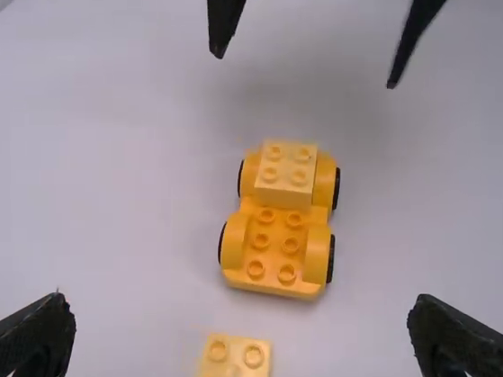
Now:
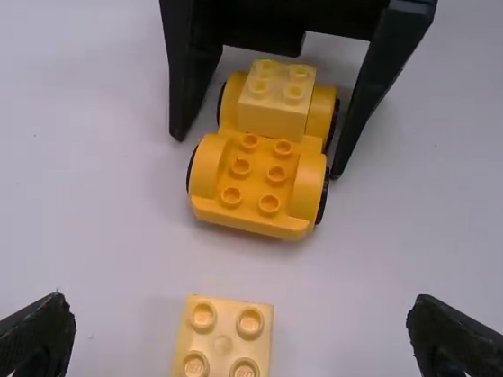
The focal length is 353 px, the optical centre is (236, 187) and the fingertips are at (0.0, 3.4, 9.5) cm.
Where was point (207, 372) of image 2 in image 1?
out of view
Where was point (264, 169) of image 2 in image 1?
[280, 241]
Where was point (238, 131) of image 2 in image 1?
[256, 206]
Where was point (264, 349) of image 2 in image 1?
[263, 376]
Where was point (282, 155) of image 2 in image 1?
[294, 226]
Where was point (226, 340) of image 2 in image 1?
[235, 368]
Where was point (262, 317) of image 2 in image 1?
[262, 350]
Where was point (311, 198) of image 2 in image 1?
[321, 264]
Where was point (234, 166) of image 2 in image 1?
[255, 240]
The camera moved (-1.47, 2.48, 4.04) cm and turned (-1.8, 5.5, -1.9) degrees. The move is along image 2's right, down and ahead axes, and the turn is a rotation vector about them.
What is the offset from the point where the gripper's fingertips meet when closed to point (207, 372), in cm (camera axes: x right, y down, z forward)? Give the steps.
Match in image 1: out of view, so can't triangulate
Estimated depth ≈ 10.9 cm
Right of the camera = (x − centre x) × depth ÷ focal length = (207 − 236) × 10.9 ÷ 353 = -0.9 cm
Down from the camera = (y − centre y) × depth ÷ focal length = (372 − 187) × 10.9 ÷ 353 = 5.7 cm
Offset = (right, down, depth) − fingertips = (-0.9, 5.7, 10.9) − (0.0, 3.4, 9.5) = (-0.9, 2.3, 1.4) cm
Between the fingers? no
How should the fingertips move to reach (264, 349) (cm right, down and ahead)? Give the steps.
Match in image 1: (263, 376)
Lens distortion: small
With the camera's turn undone = (263, 376) rotated by (1.8, -5.5, 1.9) degrees = (223, 362)
Shift in x = 223 − 264 = -41 px
Pixels from centre = 223 − 236 = -13 px
Depth = (focal length × move right − pixels from centre × move ahead) ÷ shift = (353 × (-1.47) − (-13) × 4.04) ÷ (-41) = (-518.91 − (-52.52)) ÷ (-41) = -466.39 ÷ (-41) = 11.4 cm
Right of the camera = (x − centre x) × depth ÷ focal length = (264 − 236) × 11.4 ÷ 353 = 0.9 cm
Down from the camera = (y − centre y) × depth ÷ focal length = (349 − 187) × 11.4 ÷ 353 = 5.2 cm
Offset = (right, down, depth) − fingertips = (0.9, 5.2, 11.4) − (0.0, 3.4, 9.5) = (0.9, 1.8, 1.9) cm
Between the fingers? no
